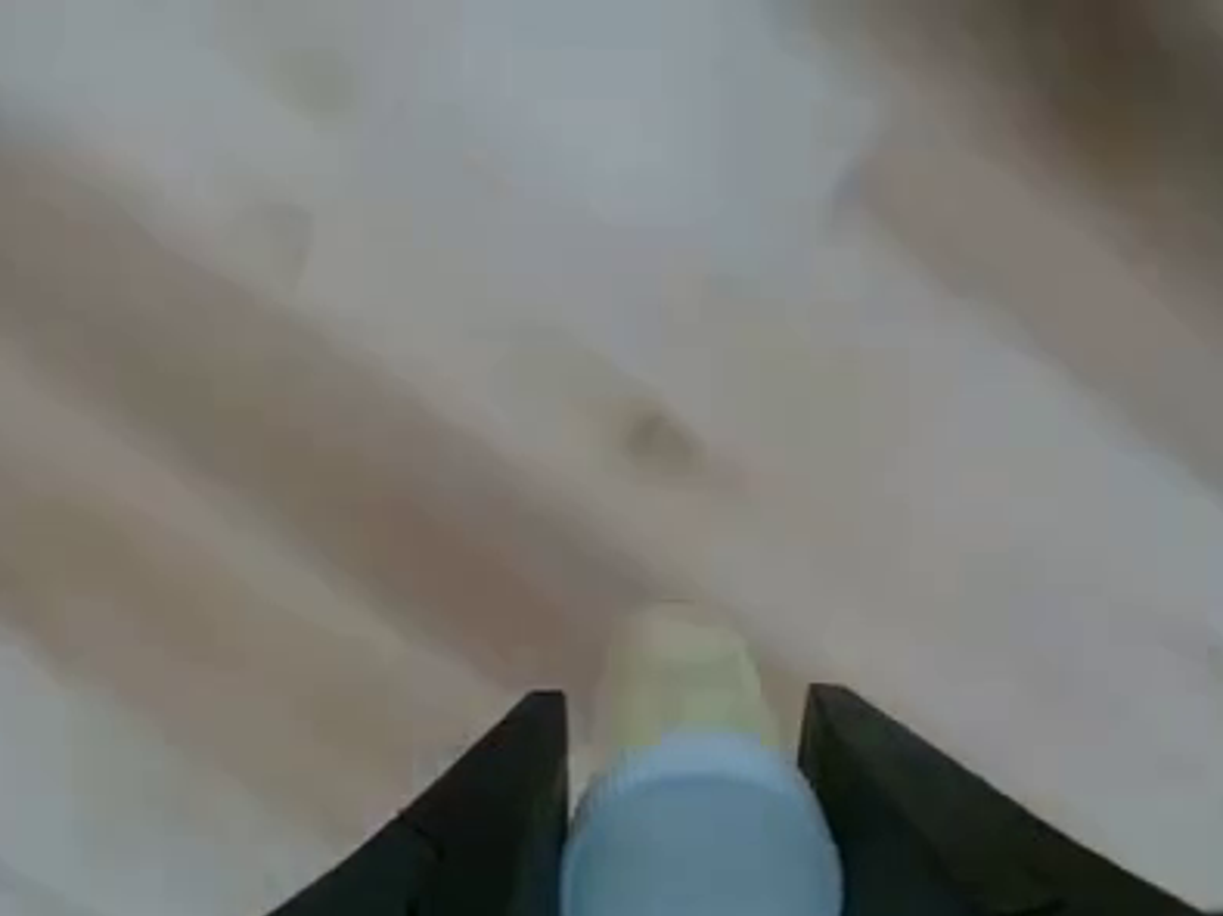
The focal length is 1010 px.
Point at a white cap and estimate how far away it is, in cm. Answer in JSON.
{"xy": [693, 870], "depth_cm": 8.5}
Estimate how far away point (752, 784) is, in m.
0.09
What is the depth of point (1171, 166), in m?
0.18
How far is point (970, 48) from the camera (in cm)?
17.2
